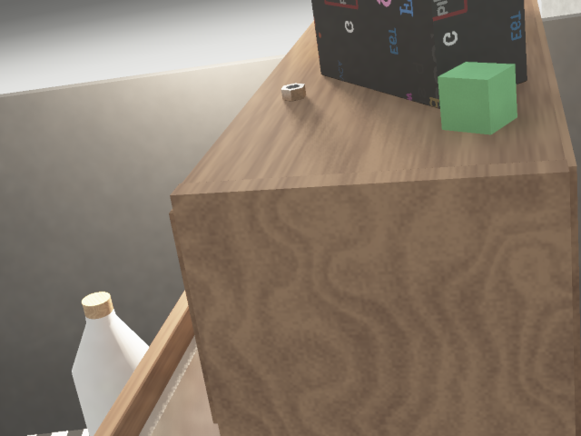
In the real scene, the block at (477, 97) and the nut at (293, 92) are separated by fourteen centimetres, point to point.
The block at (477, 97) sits forty-two centimetres from the camera.
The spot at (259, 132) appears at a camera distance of forty-eight centimetres.
